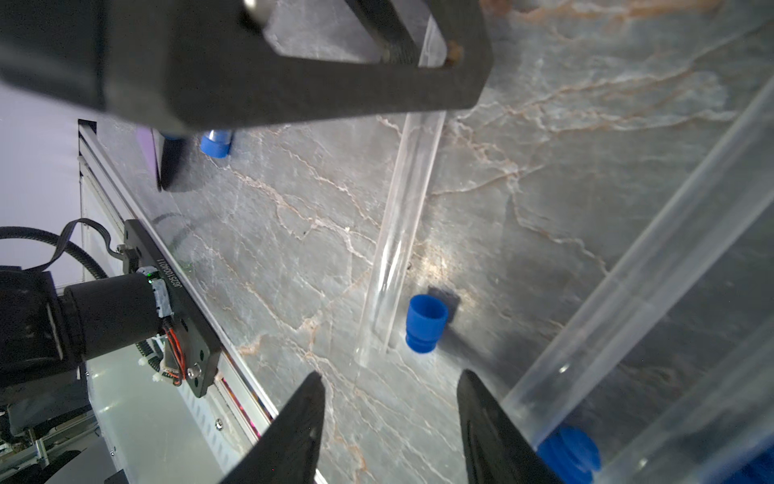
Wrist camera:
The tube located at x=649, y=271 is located 8.7 cm from the end effector's fingertips.
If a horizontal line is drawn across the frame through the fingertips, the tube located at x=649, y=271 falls above it.
